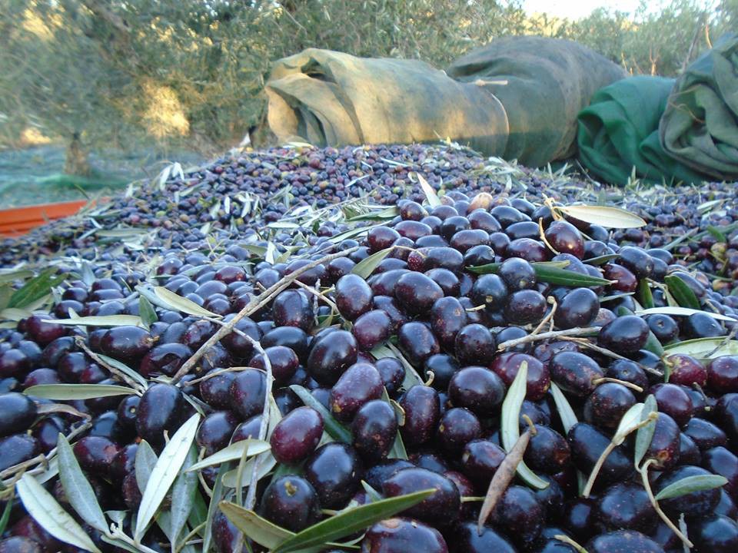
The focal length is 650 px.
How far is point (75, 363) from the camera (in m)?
0.235
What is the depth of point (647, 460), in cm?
19.4
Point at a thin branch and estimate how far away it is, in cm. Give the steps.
Location: (253, 309)
Endpoints: (171, 378), (357, 247)
Apparent span = sqrt((357 - 171)^2 + (378 - 247)^2) = 228 px
True span: about 8.1 cm
Depth = focal length * true span / apparent span = 650 * 8.1 / 228 = 23.1 cm
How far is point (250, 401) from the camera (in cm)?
20.8
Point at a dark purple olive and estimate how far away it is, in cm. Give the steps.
Location: (433, 503)
Endpoints: (390, 477), (458, 511)
Apparent span = sqrt((458 - 390)^2 + (511 - 477)^2) = 76 px
True span: about 2.2 cm
Depth = focal length * true span / apparent span = 650 * 2.2 / 76 = 18.8 cm
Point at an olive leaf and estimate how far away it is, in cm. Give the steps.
Location: (550, 273)
Endpoints: (467, 267), (612, 281)
Apparent span = sqrt((612 - 467)^2 + (281 - 267)^2) = 146 px
True span: about 5.3 cm
Depth = focal length * true span / apparent span = 650 * 5.3 / 146 = 23.6 cm
